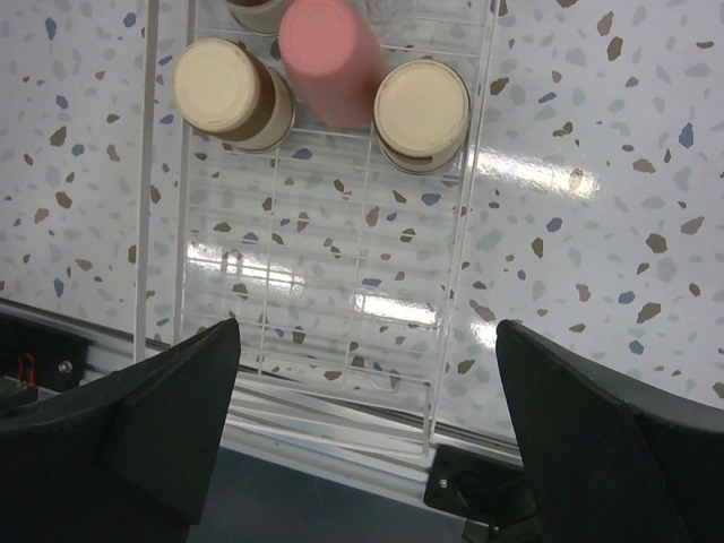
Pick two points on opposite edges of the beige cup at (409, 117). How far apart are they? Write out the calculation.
Physical span ≈ 6.4 cm
Edge pixels: (375, 117), (468, 117)
Apparent span = 468 - 375 = 93 px
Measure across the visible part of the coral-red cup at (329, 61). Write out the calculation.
Physical span ≈ 6.4 cm
Edge pixels: (291, 82), (374, 38)
Apparent span = √((374 - 291)² + (82 - 38)²) = 94 px
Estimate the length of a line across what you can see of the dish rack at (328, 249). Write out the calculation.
Physical span ≈ 29.6 cm
Edge pixels: (180, 192), (463, 232)
Apparent span = √((463 - 180)² + (232 - 192)²) = 286 px
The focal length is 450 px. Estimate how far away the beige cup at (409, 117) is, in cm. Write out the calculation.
Distance from the camera = focal length · physical span / apparent span = 450 · 6.4 / 93 = 31.0 cm
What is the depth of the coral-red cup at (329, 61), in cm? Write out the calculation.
Distance from the camera = focal length · physical span / apparent span = 450 · 6.4 / 94 = 30.6 cm
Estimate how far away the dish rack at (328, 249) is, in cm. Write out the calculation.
Distance from the camera = focal length · physical span / apparent span = 450 · 29.6 / 286 = 46.6 cm
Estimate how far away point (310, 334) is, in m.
0.472
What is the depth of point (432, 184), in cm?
43.5
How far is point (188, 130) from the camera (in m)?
0.456
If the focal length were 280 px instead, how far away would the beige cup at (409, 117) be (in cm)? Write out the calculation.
Distance from the camera = focal length · physical span / apparent span = 280 · 6.4 / 93 = 19.3 cm
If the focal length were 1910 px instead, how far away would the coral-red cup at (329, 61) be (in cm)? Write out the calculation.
Distance from the camera = focal length · physical span / apparent span = 1910 · 6.4 / 94 = 130.0 cm
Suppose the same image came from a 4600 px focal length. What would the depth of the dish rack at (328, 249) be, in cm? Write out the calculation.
Distance from the camera = focal length · physical span / apparent span = 4600 · 29.6 / 286 = 476.1 cm
